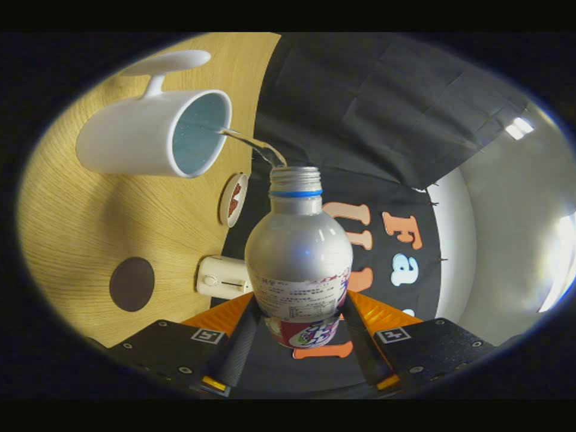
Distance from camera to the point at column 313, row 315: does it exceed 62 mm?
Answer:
Yes.
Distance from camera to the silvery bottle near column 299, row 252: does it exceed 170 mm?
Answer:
No.
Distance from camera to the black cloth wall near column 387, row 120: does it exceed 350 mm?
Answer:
Yes.
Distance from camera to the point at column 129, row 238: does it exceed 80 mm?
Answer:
Yes.
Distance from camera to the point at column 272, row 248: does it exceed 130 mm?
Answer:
No.
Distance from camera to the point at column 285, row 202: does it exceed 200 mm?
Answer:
No.
